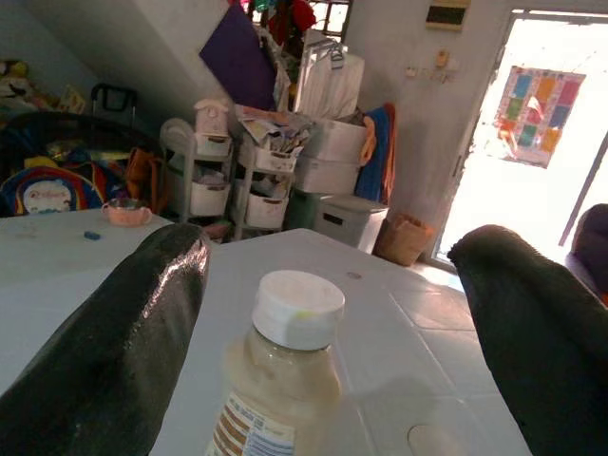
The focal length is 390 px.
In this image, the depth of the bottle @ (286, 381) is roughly 0.17 m.
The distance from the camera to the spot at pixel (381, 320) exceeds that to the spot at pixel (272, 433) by 0.31 m.
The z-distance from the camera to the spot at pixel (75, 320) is 0.06 m.
